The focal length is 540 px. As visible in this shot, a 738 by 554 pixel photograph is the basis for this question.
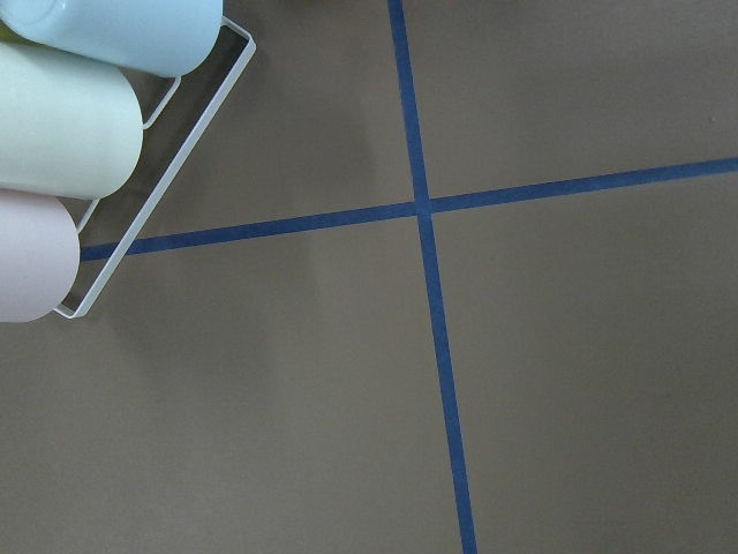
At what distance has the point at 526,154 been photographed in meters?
0.376

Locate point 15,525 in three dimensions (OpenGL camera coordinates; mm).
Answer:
(-255, -177, -384)

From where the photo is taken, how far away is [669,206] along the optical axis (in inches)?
14.80

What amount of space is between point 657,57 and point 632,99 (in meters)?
0.035

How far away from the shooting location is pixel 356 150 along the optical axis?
1.237 ft

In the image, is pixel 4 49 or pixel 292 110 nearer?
pixel 4 49

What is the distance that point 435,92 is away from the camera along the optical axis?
375 mm

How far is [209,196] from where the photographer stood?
378mm

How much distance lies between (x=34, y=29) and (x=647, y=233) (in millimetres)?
376

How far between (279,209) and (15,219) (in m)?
0.163

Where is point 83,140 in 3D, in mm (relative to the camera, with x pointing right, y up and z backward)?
(-139, 68, -261)

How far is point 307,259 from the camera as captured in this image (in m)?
0.379

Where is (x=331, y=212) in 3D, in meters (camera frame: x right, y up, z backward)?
(-0.027, 0.047, -0.378)

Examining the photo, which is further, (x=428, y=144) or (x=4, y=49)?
(x=428, y=144)

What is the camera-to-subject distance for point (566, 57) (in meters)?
0.374

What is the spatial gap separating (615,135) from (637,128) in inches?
0.63

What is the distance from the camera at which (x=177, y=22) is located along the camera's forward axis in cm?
26.3

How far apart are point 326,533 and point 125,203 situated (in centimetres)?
27.4

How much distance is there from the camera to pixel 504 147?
14.80 inches

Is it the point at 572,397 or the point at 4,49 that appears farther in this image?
the point at 572,397

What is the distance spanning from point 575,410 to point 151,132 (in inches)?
14.06
